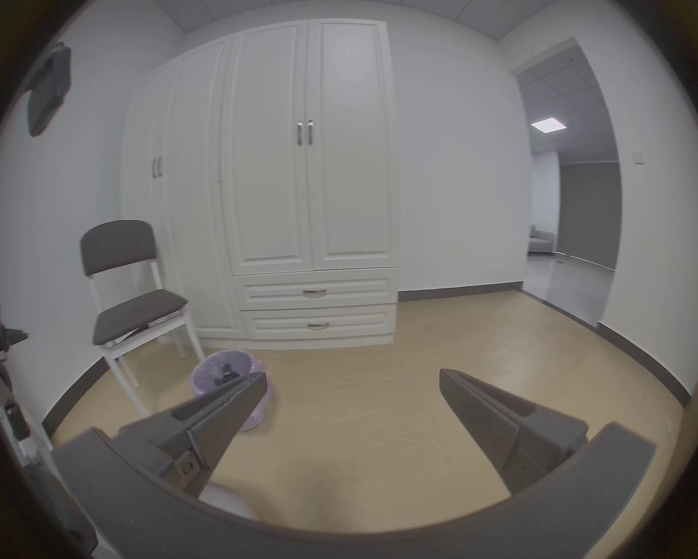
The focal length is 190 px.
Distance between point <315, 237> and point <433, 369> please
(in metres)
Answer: 0.818 metres.
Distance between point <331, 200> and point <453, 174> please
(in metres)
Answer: 1.123 metres.
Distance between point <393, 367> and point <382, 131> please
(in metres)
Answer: 1.072 metres.
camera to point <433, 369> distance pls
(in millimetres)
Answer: 809 millimetres.
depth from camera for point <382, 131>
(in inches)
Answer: 26.7 inches.
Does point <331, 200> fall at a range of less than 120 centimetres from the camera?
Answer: Yep.
